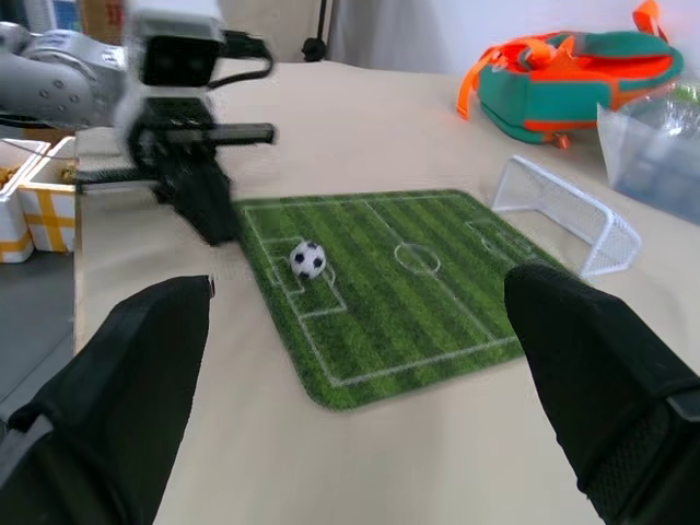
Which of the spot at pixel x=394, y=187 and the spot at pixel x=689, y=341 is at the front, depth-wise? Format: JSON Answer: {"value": "spot at pixel x=689, y=341"}
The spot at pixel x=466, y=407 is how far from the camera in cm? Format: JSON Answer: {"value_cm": 20.6}
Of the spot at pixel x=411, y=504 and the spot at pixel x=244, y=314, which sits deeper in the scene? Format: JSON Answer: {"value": "spot at pixel x=244, y=314"}
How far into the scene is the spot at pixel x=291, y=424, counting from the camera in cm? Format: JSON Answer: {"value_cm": 18.4}
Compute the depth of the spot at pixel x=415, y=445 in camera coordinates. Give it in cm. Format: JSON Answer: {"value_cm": 18.5}
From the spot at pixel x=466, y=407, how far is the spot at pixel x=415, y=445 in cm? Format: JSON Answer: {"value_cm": 3.6}
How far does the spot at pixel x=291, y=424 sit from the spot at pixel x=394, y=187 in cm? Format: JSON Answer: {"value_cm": 27.0}
